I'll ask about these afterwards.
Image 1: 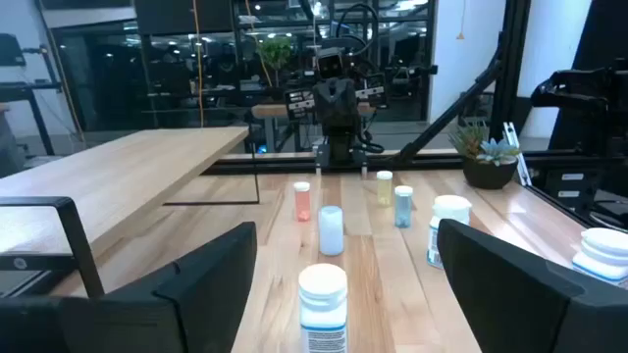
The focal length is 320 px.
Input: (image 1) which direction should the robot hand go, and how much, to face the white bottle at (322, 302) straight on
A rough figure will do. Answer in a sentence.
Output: Adjust 1 centimetre left and 11 centimetres down.
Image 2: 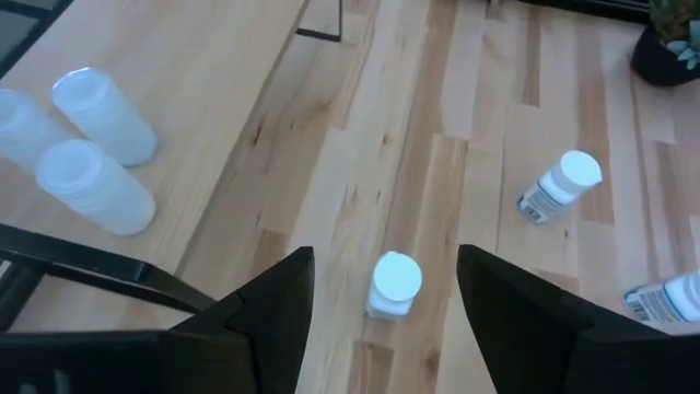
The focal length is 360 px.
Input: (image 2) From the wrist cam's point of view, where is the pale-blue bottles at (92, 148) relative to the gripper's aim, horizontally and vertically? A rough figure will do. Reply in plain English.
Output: 15 centimetres left and 2 centimetres up to line up with the pale-blue bottles at (92, 148).
